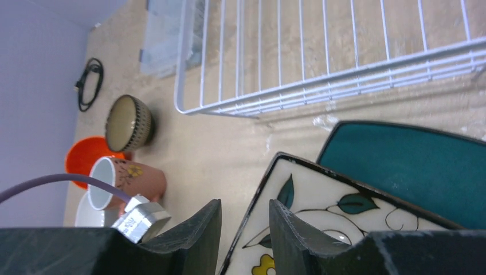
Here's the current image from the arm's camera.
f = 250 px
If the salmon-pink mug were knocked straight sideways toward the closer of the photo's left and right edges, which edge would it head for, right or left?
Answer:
left
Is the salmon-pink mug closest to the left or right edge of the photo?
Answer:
left
